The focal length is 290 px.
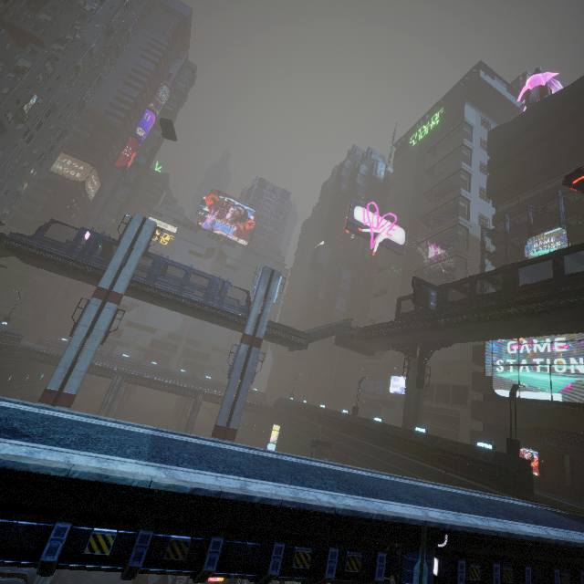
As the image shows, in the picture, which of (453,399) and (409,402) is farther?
(453,399)

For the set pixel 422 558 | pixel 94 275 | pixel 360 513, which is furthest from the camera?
pixel 94 275

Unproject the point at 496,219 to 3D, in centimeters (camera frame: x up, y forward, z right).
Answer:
(942, 3791, 2659)

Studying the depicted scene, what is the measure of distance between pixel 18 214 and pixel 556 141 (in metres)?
98.9

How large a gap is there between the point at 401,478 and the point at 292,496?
27.1 feet

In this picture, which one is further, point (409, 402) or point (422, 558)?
point (409, 402)

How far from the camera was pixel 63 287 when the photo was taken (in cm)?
7700

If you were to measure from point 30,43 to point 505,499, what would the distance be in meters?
80.4

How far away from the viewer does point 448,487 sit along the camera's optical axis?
12.9 metres

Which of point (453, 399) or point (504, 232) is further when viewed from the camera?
point (453, 399)

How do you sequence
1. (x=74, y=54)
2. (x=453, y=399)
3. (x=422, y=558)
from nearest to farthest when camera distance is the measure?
(x=422, y=558) → (x=453, y=399) → (x=74, y=54)

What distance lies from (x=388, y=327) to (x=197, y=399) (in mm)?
36578

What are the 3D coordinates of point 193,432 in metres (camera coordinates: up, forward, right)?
(-37.72, 78.62, -26.41)

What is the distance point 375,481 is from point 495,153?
4846cm

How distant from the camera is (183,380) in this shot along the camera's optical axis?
64438 mm

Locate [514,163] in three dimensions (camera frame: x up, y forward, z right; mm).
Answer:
(16355, 37250, 28345)

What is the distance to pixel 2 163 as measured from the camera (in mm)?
45281

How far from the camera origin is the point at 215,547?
18.5ft

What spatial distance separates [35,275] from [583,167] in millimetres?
94357

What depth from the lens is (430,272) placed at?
51.4 meters

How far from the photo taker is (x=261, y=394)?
70.4 m

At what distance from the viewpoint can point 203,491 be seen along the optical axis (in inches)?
208

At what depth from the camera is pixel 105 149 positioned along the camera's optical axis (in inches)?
3078
